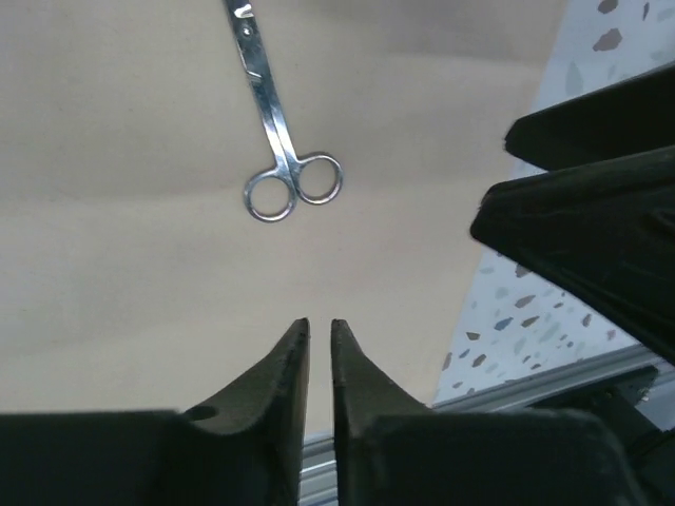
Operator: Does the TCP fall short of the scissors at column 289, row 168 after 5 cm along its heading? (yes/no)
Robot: Yes
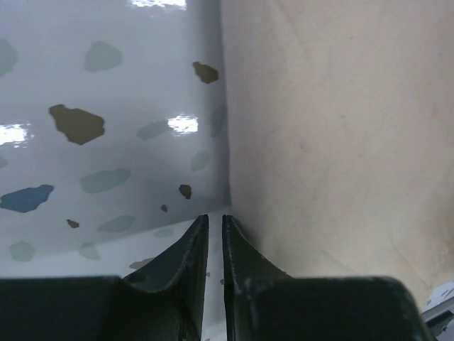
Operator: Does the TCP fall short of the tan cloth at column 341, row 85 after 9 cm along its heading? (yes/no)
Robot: No
